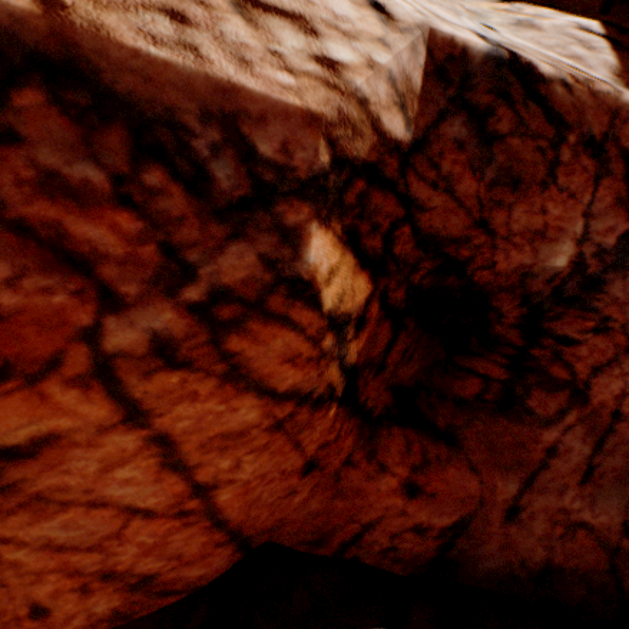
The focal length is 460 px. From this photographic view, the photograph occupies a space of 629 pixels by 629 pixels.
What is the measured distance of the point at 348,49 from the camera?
361 cm

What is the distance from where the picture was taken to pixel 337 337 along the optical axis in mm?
3617

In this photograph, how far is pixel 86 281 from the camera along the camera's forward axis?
282cm

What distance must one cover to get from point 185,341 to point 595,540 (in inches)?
184

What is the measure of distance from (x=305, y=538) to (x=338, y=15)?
471cm

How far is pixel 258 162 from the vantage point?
10.1ft

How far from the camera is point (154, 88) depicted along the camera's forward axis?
280 cm

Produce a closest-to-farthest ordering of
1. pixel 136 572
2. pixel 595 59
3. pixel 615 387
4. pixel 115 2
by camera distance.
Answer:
1. pixel 115 2
2. pixel 136 572
3. pixel 615 387
4. pixel 595 59

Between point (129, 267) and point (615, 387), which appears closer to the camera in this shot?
point (129, 267)

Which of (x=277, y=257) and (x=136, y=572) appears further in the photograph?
(x=136, y=572)

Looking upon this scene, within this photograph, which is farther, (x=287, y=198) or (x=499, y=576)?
(x=499, y=576)

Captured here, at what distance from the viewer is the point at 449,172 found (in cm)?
444

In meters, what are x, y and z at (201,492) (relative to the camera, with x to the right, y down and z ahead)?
(-0.86, 1.33, 3.57)

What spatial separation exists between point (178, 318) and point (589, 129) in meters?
4.97

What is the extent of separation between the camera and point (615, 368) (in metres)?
4.98

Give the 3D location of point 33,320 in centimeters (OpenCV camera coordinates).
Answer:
(-168, 2, 275)

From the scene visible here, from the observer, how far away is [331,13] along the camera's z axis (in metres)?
3.73

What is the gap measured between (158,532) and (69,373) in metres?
1.53

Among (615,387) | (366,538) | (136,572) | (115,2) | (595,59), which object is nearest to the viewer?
(115,2)

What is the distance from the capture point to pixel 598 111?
5068 millimetres

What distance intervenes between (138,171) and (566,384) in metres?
4.59

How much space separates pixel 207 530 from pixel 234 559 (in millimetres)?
571

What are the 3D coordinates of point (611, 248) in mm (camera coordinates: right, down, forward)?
(3284, -747, 5025)
